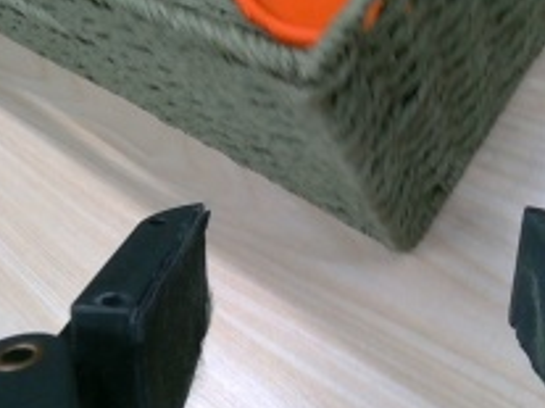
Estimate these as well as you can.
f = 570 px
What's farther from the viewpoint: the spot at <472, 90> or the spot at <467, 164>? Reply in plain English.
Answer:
The more distant is the spot at <467, 164>.
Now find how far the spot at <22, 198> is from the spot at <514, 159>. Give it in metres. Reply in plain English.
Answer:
I get 0.259 m.
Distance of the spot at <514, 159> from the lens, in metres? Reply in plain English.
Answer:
I'd estimate 0.217 m.
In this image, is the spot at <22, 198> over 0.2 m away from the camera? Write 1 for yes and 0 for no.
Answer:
1
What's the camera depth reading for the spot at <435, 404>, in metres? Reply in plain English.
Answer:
The camera is 0.198 m from the spot at <435, 404>.
